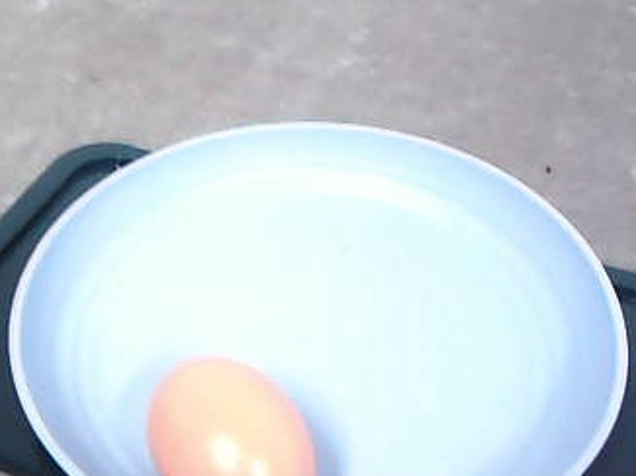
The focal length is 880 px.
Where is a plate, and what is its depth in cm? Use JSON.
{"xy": [427, 308], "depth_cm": 31.8}
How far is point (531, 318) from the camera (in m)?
0.305
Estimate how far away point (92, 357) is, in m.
0.302
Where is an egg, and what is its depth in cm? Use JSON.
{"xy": [227, 431], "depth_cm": 24.0}
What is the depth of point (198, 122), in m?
0.420
